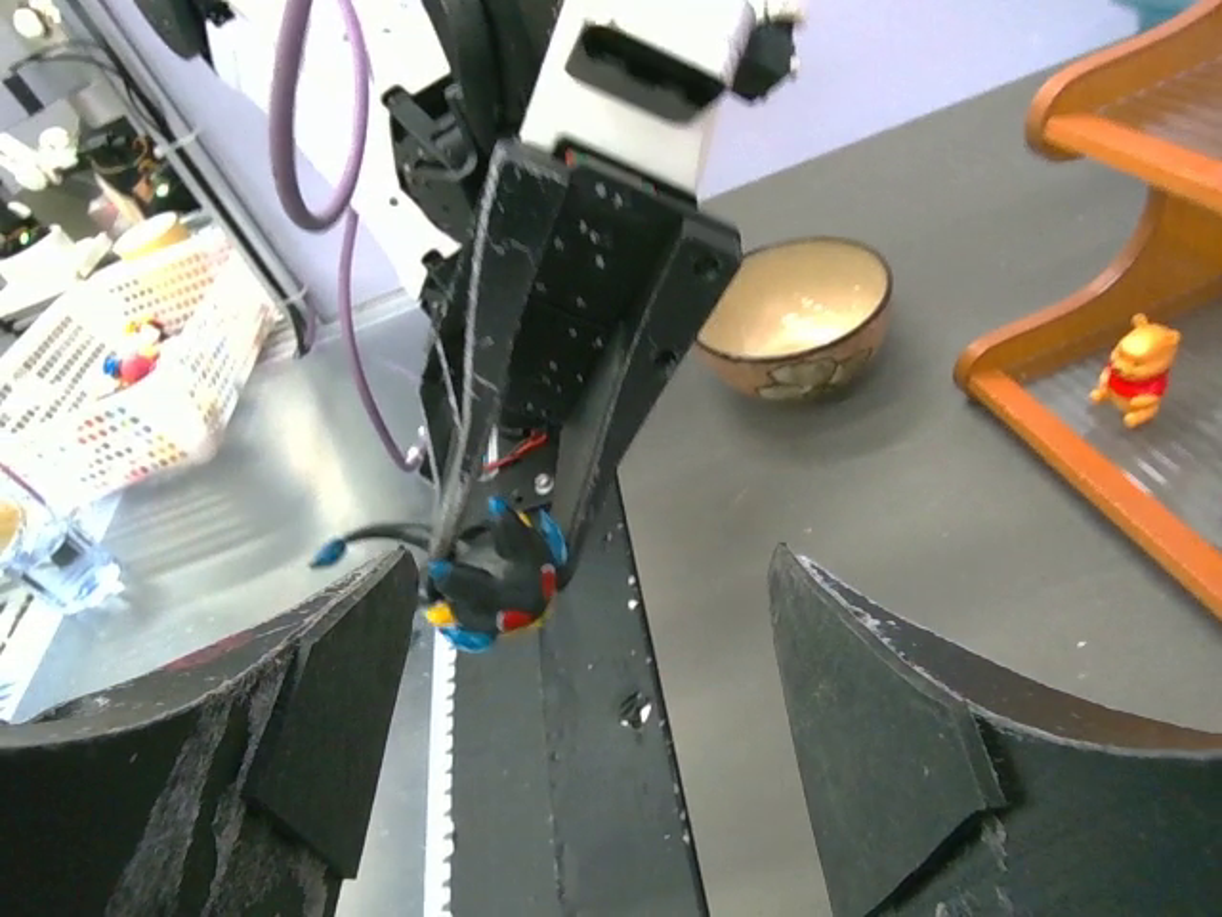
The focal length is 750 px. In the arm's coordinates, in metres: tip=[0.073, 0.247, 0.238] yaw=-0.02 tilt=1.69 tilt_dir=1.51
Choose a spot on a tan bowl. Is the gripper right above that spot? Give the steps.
Tan bowl: at (795, 329)
Spot straight below the gripper: (774, 915)
Error right in the picture ≈ 0.076 m
Error up in the picture ≈ 0.346 m
Picture right, in the arm's axes = (cos(yaw), sin(yaw)) = (cos(-0.02), sin(-0.02)) = (1.000, -0.020)
Picture up, in the arm's axes = (-sin(yaw), cos(yaw)) = (0.020, 1.000)
Move = error right * picture right + error up * picture up = 0.076 * (1.000, -0.020) + 0.346 * (0.020, 1.000) = (0.083, 0.344) m
Target = tip + move = (0.073, 0.247) + (0.083, 0.344) = (0.156, 0.591) m
Distance to move = sqrt(0.083^2 + 0.344^2) = 0.354 m
Lined up (within 0.02 m)? 0.354 >= 0.02, so no
